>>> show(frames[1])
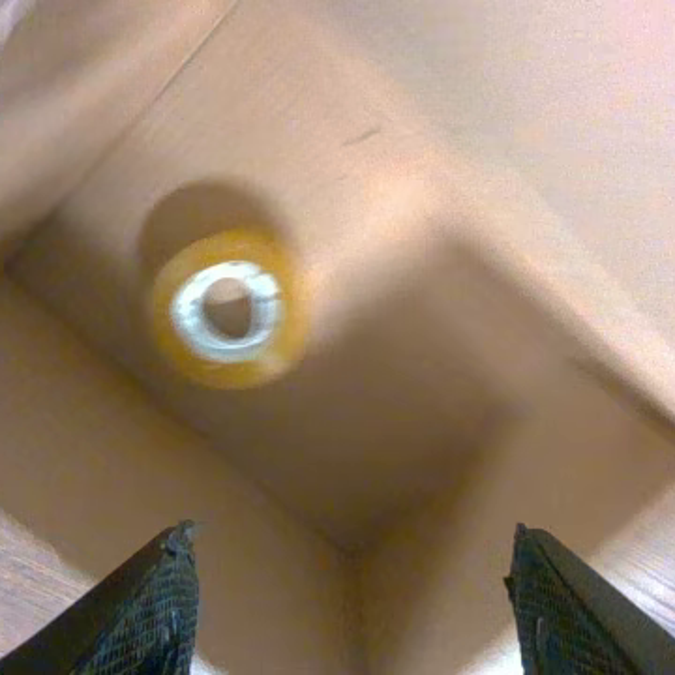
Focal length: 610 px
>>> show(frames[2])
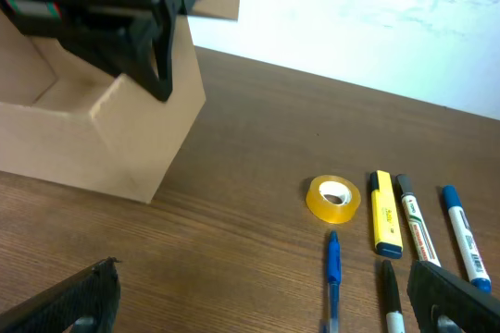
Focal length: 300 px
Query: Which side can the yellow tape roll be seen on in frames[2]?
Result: right
